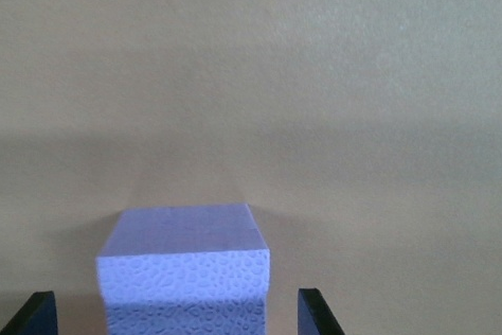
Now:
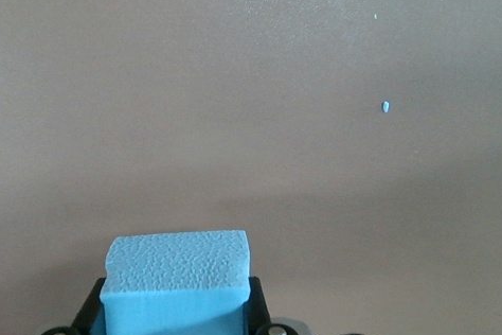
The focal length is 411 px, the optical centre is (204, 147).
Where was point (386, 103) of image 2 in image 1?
out of view
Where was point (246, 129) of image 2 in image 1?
out of view
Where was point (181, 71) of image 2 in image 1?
out of view
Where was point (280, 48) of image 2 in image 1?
out of view
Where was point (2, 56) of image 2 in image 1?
[471, 34]
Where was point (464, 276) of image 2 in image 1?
out of view
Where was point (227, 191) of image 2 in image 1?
out of view
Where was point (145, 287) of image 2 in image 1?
moved
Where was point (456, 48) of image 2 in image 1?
out of view
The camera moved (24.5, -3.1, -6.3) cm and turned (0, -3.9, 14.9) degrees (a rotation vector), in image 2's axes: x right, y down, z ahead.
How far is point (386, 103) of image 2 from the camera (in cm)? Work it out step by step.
Match in image 1: out of view, so can't triangulate
Depth by eye ≈ 25.1 cm
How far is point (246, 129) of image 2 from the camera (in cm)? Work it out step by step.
Match in image 1: out of view, so can't triangulate
Depth by eye ≈ 25.4 cm
